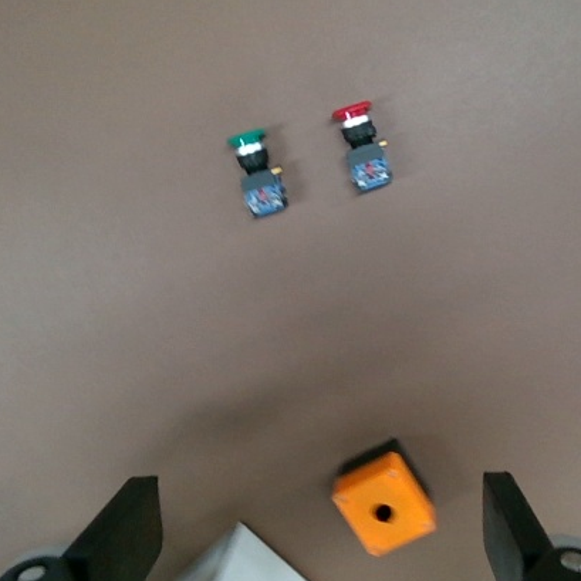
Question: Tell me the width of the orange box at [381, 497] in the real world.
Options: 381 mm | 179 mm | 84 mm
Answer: 84 mm

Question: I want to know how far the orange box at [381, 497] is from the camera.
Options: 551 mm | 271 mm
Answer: 551 mm

